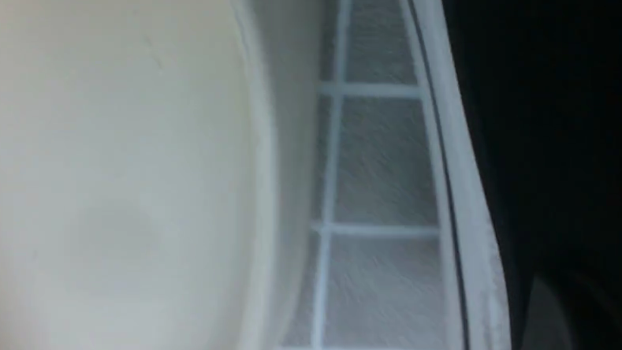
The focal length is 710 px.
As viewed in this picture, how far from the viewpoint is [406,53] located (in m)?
0.178

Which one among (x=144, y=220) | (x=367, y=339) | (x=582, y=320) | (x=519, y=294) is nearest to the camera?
(x=582, y=320)

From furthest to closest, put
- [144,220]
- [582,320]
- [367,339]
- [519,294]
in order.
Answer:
[367,339] > [144,220] > [519,294] > [582,320]

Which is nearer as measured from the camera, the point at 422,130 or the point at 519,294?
the point at 519,294

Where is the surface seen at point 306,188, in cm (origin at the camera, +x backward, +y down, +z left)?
(-18.1, 0.3, 0.1)

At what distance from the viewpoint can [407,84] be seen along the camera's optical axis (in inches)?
7.14

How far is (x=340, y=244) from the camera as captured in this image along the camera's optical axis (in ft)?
0.638

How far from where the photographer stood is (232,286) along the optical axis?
0.171 meters

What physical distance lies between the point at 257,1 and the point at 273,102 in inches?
0.83

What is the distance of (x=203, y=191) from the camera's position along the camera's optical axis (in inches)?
6.54

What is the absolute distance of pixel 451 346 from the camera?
20.8 cm

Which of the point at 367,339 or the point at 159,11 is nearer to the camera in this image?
the point at 159,11

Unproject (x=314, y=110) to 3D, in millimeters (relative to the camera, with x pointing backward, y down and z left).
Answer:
(-176, -16, -1)

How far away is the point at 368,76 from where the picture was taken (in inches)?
7.07

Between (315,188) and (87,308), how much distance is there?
6.5 centimetres

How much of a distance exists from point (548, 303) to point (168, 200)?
93mm

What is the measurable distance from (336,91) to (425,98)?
0.023 meters

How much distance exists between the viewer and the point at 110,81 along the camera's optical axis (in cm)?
15.8

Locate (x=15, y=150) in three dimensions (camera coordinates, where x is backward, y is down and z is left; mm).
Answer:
(-163, -6, 68)

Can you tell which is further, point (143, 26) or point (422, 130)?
point (422, 130)

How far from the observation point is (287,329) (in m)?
0.195

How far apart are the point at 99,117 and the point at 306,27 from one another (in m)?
0.051

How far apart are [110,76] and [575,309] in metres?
0.107
